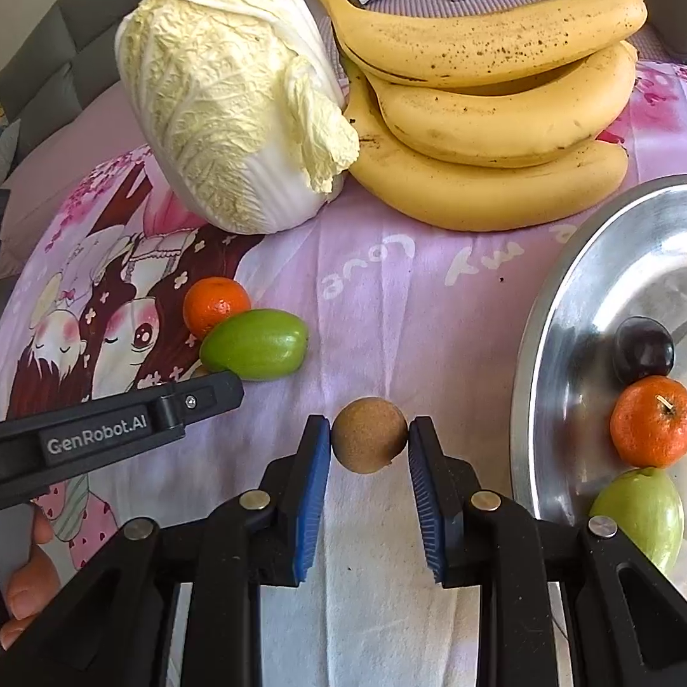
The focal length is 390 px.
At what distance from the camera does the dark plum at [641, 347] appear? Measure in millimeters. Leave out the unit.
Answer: 128
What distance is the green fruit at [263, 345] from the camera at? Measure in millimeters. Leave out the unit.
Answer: 181
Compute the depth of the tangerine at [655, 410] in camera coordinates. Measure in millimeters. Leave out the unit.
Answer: 111
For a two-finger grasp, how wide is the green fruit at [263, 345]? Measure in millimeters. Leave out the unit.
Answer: 35
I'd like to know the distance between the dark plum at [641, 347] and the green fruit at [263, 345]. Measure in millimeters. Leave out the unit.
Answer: 168
